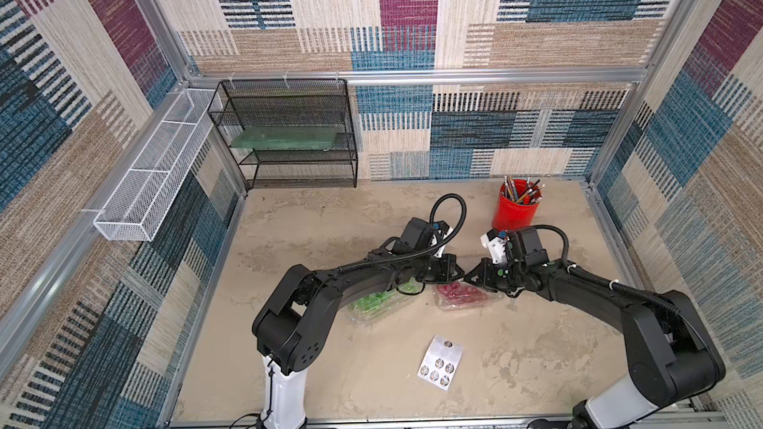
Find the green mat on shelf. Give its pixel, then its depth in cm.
(255, 138), 99.3 cm
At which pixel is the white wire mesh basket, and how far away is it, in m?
(132, 216), 0.704 m
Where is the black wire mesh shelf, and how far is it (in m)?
(301, 134), 0.999 m
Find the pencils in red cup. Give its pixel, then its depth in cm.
(532, 194), 98.5 cm
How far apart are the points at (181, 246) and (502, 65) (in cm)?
95.2
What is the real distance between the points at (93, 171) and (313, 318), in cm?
52.6
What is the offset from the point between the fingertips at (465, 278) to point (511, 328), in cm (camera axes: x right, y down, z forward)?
11.3, 12.3, -0.5
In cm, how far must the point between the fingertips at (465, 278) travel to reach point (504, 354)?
20.0
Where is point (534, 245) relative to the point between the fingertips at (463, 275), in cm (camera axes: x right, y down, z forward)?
11.8, -8.6, -16.1
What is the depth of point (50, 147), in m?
0.591
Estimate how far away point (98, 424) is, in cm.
67.7
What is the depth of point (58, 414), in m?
0.601
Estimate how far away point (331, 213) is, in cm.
115.5
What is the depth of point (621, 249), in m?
1.113
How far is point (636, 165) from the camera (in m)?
1.052
